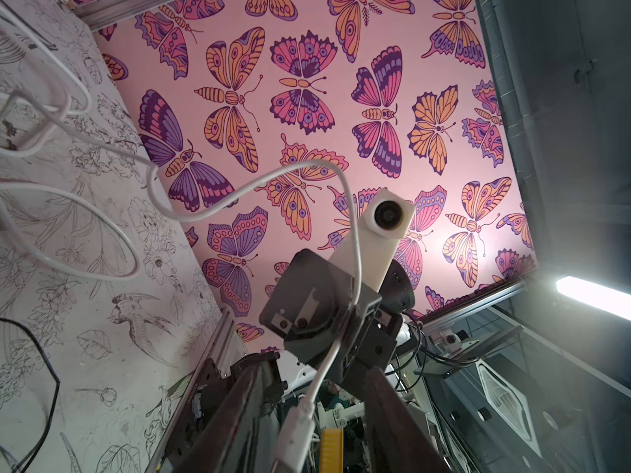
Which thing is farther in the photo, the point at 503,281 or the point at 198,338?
the point at 503,281

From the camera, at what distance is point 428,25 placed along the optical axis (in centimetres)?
64.5

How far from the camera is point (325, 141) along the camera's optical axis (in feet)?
2.229

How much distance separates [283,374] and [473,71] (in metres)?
0.797

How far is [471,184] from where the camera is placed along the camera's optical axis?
734mm

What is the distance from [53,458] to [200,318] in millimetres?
351

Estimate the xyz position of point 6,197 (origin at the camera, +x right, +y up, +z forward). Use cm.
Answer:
(-33.2, 3.9, 28.5)

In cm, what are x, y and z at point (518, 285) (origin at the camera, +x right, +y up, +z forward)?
(61.1, -13.8, 80.2)

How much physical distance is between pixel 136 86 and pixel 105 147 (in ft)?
0.910

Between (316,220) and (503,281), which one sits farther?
(503,281)

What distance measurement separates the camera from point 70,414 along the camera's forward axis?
27.0 centimetres

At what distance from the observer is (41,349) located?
0.263 m

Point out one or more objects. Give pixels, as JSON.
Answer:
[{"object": "white plug", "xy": [297, 425]}]

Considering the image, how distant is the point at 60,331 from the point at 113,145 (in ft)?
1.188

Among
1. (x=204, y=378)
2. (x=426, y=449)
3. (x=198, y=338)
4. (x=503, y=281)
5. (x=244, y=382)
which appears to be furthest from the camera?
(x=503, y=281)

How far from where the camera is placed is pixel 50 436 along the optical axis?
24.7 centimetres

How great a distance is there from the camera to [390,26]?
2.095 feet

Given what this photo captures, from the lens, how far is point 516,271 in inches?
31.57
